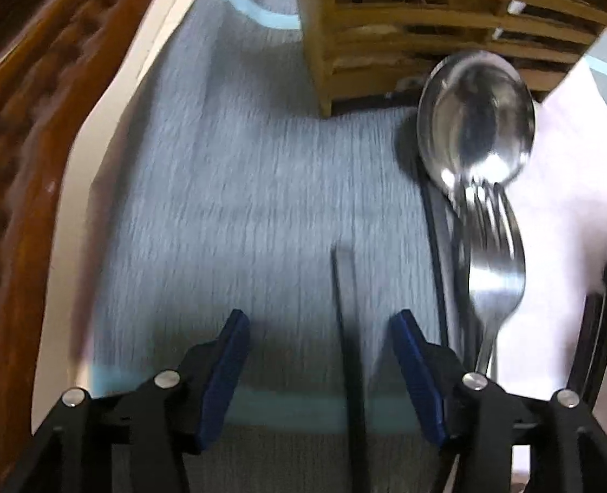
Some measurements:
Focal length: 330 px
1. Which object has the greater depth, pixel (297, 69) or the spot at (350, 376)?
Pixel (297, 69).
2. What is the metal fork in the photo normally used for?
A fork is normally used for picking up and eating food.
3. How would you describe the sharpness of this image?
Soft and somewhat blurry.
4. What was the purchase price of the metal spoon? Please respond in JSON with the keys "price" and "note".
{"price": null, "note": "The purchase price of the spoon cannot be determined from the photo."}
